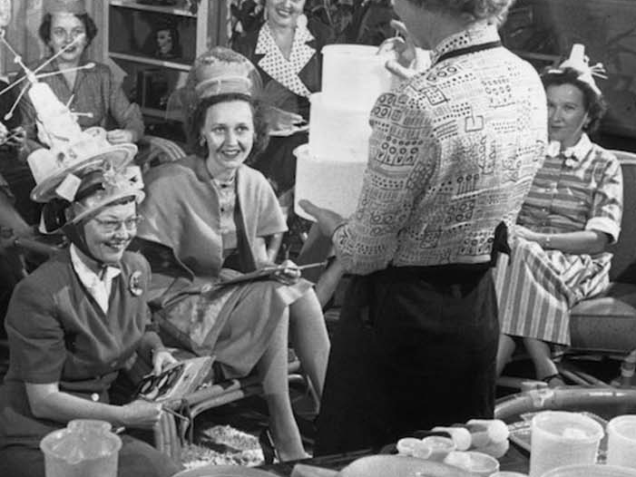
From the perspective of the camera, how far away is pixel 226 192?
4077mm

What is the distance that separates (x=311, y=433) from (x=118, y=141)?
1363 millimetres

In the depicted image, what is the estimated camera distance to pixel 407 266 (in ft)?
8.70

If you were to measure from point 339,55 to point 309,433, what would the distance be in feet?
4.46

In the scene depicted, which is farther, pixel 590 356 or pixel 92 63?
pixel 92 63

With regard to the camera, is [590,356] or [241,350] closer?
[241,350]

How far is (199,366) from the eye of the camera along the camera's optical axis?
131 inches

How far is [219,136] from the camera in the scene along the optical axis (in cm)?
403

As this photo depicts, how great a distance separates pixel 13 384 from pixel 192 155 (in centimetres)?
130

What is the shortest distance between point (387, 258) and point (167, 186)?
1561 mm

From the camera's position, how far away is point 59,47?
5.63 metres

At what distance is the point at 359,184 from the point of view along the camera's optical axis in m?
3.84

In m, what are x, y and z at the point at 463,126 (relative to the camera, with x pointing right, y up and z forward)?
(0.29, 0.22, 2.47)

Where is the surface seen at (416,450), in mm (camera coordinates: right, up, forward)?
(165, -356, 2065)

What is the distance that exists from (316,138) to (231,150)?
31 centimetres

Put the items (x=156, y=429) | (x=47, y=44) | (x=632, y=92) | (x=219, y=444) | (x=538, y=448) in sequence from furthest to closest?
(x=632, y=92) > (x=47, y=44) > (x=219, y=444) > (x=156, y=429) > (x=538, y=448)

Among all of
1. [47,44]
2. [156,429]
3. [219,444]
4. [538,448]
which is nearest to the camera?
[538,448]

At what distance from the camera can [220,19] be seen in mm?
6846

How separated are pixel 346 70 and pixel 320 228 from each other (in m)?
0.60

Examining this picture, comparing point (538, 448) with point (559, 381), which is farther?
point (559, 381)

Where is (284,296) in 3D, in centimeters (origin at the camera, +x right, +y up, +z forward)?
(-11, -18, 387)

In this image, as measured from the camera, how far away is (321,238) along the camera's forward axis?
14.5ft

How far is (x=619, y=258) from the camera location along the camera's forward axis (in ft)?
15.1
